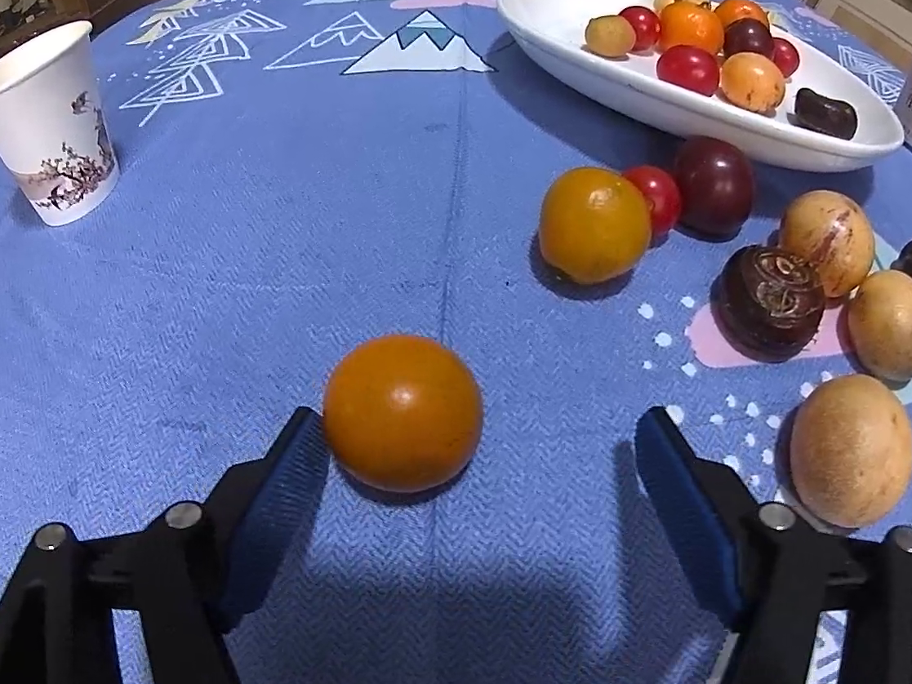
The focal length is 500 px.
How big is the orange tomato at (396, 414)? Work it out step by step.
Physical size ≈ 3.7 cm
Edge pixels: (322, 414), (483, 414)
Size in the image = 483 − 322 = 161 px
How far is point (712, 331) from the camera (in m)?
0.157
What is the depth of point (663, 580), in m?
0.105
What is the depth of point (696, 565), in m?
0.074
